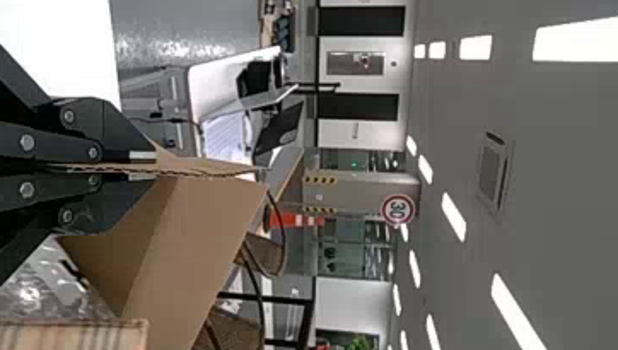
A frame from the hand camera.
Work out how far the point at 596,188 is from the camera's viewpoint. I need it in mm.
2392
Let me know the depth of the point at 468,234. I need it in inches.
189.5
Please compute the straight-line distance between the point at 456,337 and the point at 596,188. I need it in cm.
353.6
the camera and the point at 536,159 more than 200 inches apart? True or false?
false
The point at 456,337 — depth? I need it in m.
5.181
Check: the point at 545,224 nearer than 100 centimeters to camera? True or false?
false
